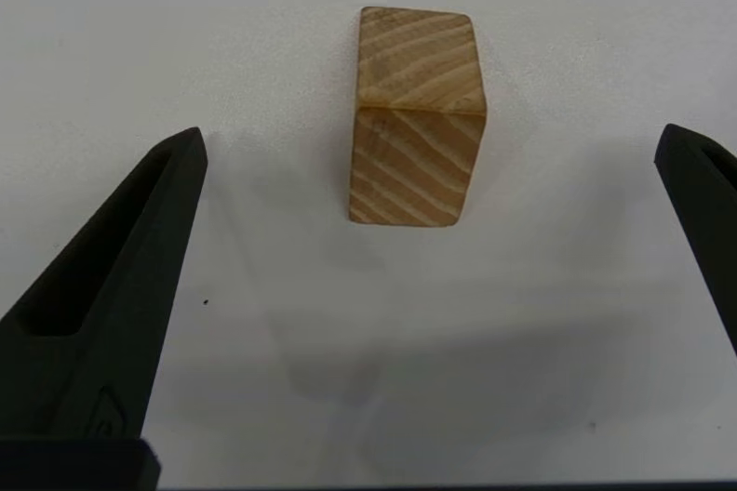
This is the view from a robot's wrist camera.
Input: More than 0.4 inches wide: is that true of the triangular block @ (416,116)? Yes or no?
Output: Yes.
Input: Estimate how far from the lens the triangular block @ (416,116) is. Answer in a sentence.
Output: From the viewpoint of this photo, the triangular block @ (416,116) is 4.4 inches away.
